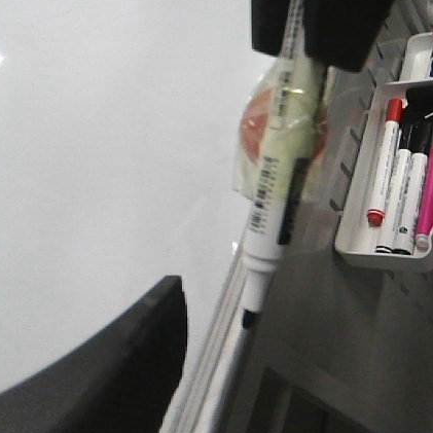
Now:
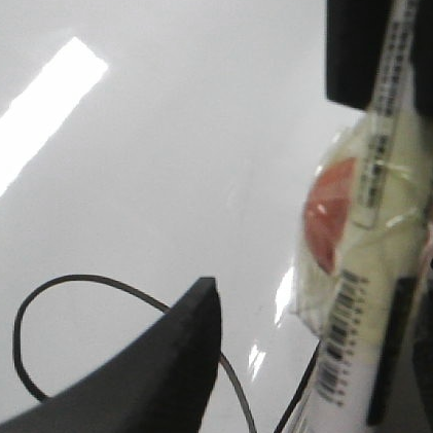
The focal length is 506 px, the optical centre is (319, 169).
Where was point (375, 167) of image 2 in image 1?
moved
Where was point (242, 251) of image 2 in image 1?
[142, 205]
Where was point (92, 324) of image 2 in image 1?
[9, 283]
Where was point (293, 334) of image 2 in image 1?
[196, 267]
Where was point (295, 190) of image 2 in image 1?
[186, 147]
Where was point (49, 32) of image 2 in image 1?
out of view
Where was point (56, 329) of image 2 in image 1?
out of view
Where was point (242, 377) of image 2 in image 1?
hidden
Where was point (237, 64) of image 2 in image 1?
[116, 39]
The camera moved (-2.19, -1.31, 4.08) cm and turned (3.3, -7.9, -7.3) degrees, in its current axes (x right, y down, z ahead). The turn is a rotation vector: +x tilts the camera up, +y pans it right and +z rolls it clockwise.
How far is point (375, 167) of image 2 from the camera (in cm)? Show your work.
Same point in image 1: it moved, so can't triangulate
Depth by eye: about 9.2 cm
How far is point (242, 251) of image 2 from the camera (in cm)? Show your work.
Same point in image 1: (142, 205)
Lens distortion: small
Corrected for the turn = (142, 205) rotated by (-3.3, 7.9, 7.3) degrees = (212, 215)
Disparity in y = 215 - 251 = -36 px
Pixels from centre = 215 - 169 = 46 px
Depth = (focal length * move down - pixels from centre * move ahead) / disparity = (506 * (-1.31) - 46 * 4.08) / (-36) = (-662.86 - 187.68) / (-36) = -850.54 / (-36) = 23.6 cm
